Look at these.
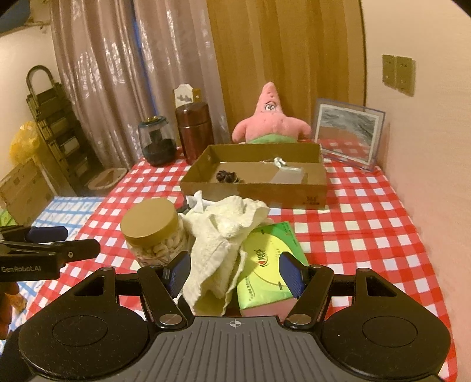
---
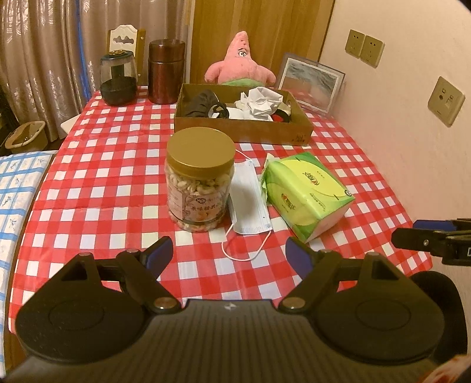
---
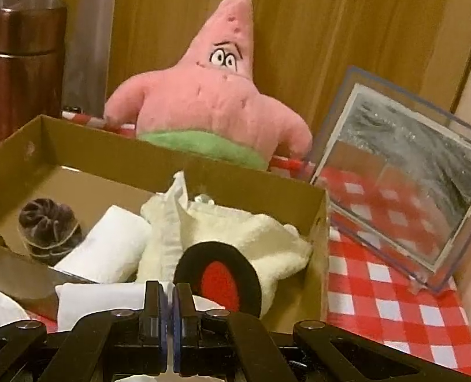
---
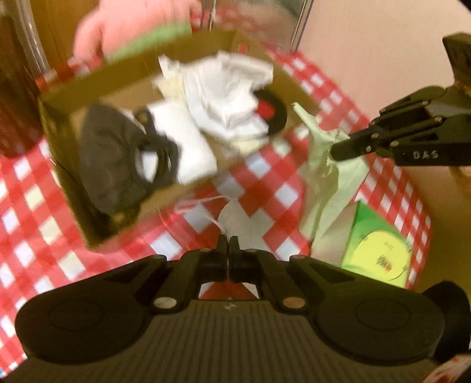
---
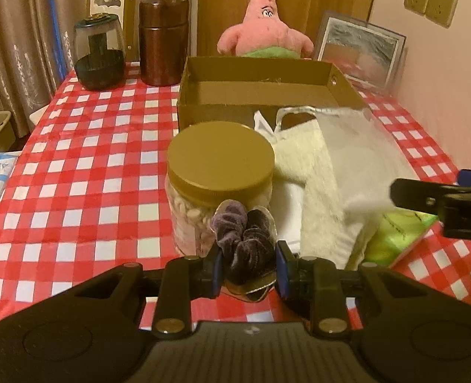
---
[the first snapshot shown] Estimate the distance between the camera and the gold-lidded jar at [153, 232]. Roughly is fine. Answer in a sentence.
Its depth is about 11 inches.

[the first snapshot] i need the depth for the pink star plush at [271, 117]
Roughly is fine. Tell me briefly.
23 inches.

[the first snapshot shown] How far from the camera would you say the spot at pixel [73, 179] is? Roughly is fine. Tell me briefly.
Roughly 70 inches.

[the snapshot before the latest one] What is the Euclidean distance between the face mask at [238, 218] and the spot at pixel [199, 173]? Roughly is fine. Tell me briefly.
3 inches

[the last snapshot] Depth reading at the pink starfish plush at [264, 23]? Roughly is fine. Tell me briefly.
21 inches, roughly.

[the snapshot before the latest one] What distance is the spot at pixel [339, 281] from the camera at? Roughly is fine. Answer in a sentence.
I'd estimate 3 inches.

